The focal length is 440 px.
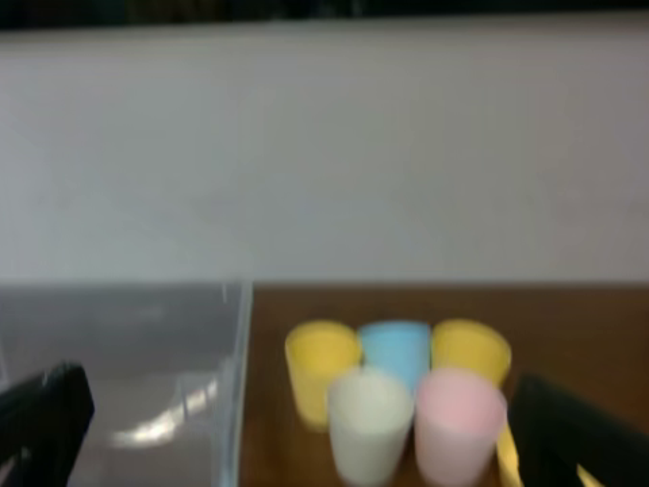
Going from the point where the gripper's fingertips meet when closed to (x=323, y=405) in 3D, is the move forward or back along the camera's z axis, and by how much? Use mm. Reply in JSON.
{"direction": "forward", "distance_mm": 338}

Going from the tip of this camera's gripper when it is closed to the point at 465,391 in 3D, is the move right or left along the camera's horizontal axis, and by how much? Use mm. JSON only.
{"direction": "right", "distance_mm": 134}

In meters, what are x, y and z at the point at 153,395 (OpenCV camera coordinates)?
(-0.187, 0.167, 0.467)

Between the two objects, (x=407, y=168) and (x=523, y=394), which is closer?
(x=523, y=394)

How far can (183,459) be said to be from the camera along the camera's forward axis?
0.406 metres

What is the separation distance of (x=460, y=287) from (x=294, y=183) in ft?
1.002

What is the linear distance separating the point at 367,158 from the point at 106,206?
1.247 feet

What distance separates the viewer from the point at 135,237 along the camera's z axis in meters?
0.641

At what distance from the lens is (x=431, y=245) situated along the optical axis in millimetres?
662

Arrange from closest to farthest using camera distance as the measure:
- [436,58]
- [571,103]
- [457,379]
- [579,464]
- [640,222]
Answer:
[579,464]
[457,379]
[436,58]
[571,103]
[640,222]

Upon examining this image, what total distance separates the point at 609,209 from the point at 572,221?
0.051m

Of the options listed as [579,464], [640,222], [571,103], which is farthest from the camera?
[640,222]

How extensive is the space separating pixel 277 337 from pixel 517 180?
39.1 cm

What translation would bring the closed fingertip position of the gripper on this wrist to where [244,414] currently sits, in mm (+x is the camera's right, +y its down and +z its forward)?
(-80, 150, 372)

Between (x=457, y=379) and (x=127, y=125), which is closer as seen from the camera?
(x=457, y=379)

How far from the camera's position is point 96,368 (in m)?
0.494

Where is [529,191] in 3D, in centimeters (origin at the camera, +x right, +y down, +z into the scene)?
(28.4, -7.3, 62.9)

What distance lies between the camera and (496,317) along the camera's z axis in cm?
62.5

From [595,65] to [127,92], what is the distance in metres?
0.588

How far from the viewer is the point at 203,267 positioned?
0.666 metres

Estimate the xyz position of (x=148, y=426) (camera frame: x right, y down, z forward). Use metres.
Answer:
(-0.180, 0.187, 0.434)

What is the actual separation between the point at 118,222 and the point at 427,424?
50.3 cm

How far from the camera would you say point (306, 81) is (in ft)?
1.767

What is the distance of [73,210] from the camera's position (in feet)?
2.036

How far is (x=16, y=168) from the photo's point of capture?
59.0 cm

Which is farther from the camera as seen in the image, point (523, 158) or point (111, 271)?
point (111, 271)

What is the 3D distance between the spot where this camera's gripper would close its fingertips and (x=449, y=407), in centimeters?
34.8
